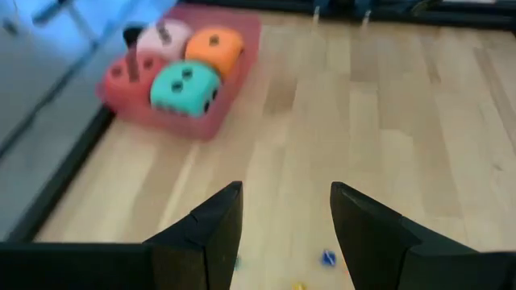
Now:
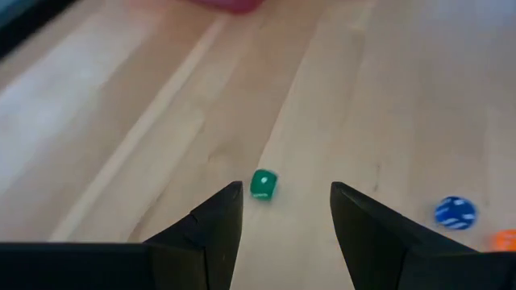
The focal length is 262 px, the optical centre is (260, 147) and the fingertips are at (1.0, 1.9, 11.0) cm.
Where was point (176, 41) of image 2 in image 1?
[169, 167]
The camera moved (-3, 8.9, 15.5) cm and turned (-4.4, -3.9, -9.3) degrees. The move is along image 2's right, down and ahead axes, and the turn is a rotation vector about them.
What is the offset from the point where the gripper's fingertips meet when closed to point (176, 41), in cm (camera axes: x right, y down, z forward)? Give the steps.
Match in image 1: (169, 167)
Lens distortion: small
Corrected for the turn = (169, 167) rotated by (4.4, 3.9, 9.3) degrees = (188, 134)
Parallax in y = 134 − 41 = 93 px
Pixels from centre = 134 − 147 = -13 px
Depth = (focal length × move down − pixels from centre × move ahead) / parallax = (262 × 8.9 − (-13) × 15.5) / 93 = (2331.8 − (-201.5)) / 93 = 2533.3 / 93 = 27.2 cm
Right of the camera = (x − centre x) × depth / focal length = (176 − 260) × 27.2 / 262 = -8.7 cm
Down from the camera = (y − centre y) × depth / focal length = (41 − 147) × 27.2 / 262 = -11.0 cm
From the fingertips = (right, down, depth) − fingertips = (-8.7, -11.0, 27.2) − (1.0, 1.9, 11.0) = (-9.7, -12.9, 16.2) cm
Is that point where the fingertips would close? no
